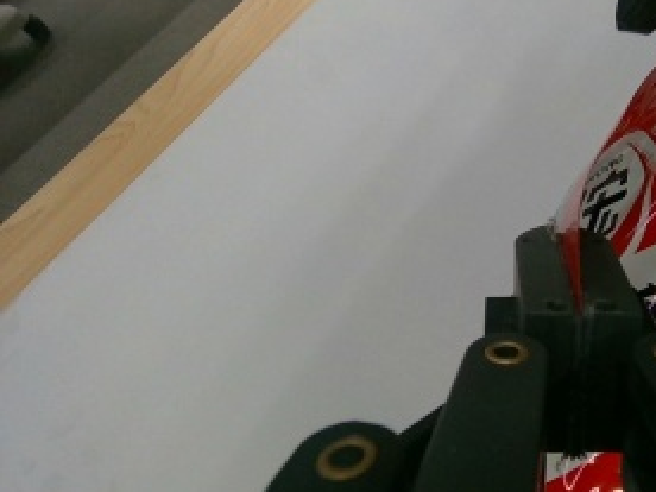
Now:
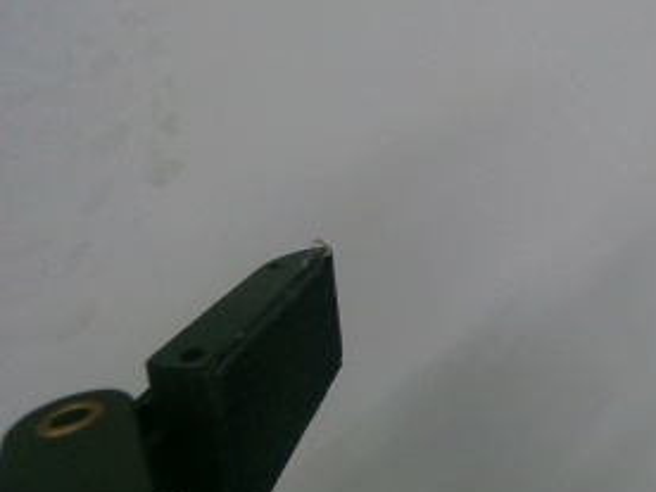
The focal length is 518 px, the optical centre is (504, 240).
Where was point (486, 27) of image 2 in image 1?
[352, 351]
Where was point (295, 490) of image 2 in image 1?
out of view
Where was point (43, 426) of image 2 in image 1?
on the gripper
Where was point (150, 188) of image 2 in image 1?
out of view
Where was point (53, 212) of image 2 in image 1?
out of view
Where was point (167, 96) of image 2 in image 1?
out of view
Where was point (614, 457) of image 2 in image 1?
out of view
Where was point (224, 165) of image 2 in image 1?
out of view
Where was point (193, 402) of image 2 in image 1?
on the gripper
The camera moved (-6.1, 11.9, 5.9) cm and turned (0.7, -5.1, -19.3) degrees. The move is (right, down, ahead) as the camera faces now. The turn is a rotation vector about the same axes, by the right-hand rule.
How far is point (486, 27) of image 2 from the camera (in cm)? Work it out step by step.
In image 1: (352, 351)
Lens distortion: small
With the camera's turn undone = (352, 351) rotated by (-0.7, 5.1, 19.3) degrees = (372, 307)
Disparity in y = 307 - 27 = 280 px
Pixels from centre = 307 - 240 = 67 px
Depth = (focal length * move down - pixels from centre * move ahead) / disparity = (518 * 11.9 - 67 * 5.9) / 280 = (6164.2 - 395.3) / 280 = 5768.9 / 280 = 20.6 cm
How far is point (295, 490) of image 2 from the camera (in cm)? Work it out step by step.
In image 1: out of view, so can't triangulate
Estimated depth: about 12.7 cm
